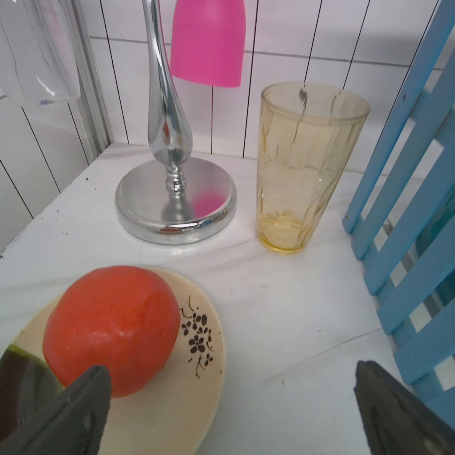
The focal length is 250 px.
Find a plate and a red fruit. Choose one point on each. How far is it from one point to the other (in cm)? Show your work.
Plate: at (159, 421), depth ≈ 16.0 cm
Red fruit: at (113, 321), depth ≈ 13.9 cm
Gap across the image ≈ 6.8 cm
Depth gap = 16.0 - 13.9 = 2.1 cm
Straight-line distance = √(gap across the image² + depth gap²) = √(6.8² + 2.1²) = 7.1 cm
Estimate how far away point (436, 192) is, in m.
0.18
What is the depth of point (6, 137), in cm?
30.3
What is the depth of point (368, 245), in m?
0.26
